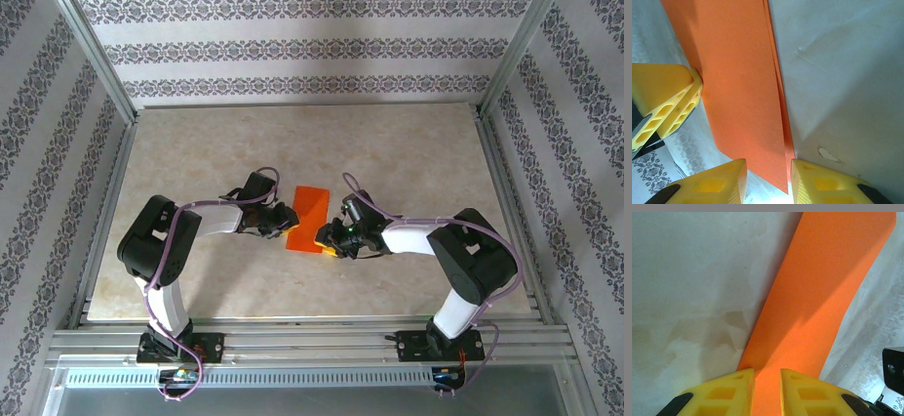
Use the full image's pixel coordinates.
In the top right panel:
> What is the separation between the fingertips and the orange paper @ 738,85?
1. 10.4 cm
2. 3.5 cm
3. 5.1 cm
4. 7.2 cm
3. 5.1 cm
